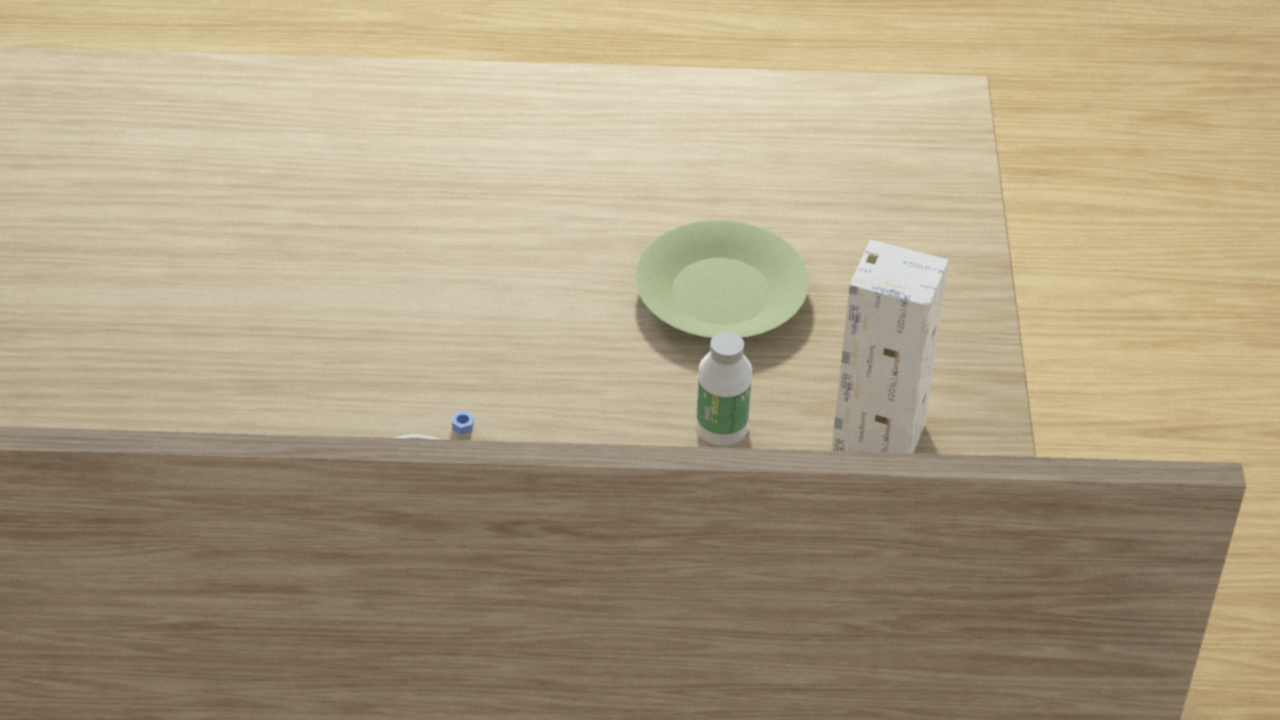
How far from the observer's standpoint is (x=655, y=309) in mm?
2458

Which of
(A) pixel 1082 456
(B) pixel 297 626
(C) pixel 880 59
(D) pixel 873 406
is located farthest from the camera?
(C) pixel 880 59

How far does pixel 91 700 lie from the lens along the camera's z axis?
1.772 metres

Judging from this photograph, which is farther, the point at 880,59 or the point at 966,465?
the point at 880,59

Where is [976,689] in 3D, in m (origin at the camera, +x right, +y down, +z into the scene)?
(0.232, 0.227, 1.745)

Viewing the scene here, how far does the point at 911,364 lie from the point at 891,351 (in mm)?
21

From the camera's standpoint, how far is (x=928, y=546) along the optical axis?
164.1 cm

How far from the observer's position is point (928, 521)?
1624mm

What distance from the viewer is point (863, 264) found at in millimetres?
2230

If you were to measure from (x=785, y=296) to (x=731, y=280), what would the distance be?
6.0cm

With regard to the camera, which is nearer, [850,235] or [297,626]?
[297,626]

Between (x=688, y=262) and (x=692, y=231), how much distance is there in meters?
0.034

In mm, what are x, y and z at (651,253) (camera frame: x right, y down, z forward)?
(11, -106, 2517)

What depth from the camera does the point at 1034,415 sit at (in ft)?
10.723

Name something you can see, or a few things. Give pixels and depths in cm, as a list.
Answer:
- box (888, 350): 224.7 cm
- nut (462, 418): 237.1 cm

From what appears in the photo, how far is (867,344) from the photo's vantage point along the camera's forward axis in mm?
2251

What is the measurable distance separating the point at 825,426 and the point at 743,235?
0.847 ft

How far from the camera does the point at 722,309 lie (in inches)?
97.81
